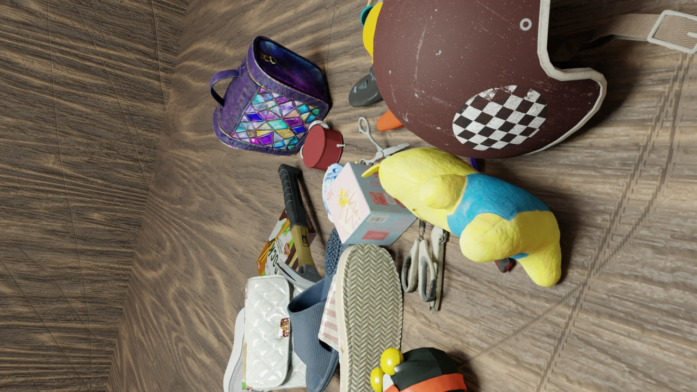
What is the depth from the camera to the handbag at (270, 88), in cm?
102.0
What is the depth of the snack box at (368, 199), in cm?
73.7
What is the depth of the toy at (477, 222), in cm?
54.2
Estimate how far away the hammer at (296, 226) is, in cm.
93.8
